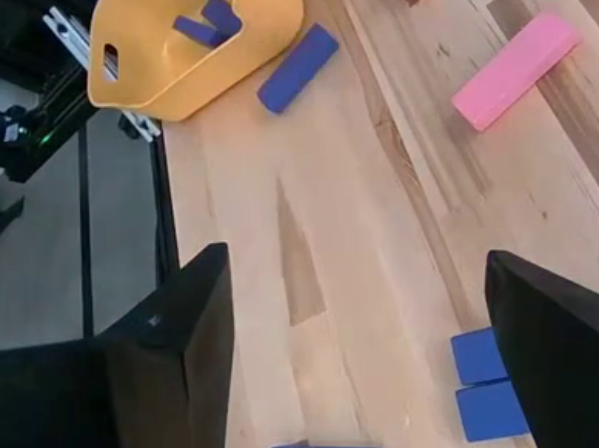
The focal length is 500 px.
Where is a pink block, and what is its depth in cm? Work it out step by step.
Location: (545, 39)
Endpoints: (466, 118), (563, 22)
Size in pixels = √((563 - 466)² + (118 - 22)²) = 136 px
True size ≈ 7.4 cm
Distance = focal length × true size / size in pixels = 500 × 7.4 / 136 = 27.2 cm
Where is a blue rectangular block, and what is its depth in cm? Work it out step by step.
Location: (481, 368)
Endpoints: (472, 331), (484, 382)
Size in pixels = √((484 - 472)² + (382 - 331)²) = 52 px
True size ≈ 2.5 cm
Distance = focal length × true size / size in pixels = 500 × 2.5 / 52 = 24.0 cm
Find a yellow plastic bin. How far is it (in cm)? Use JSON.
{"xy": [142, 2], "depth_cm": 49.4}
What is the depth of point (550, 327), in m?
0.080
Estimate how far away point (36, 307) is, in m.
2.299
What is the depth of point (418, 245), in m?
0.306
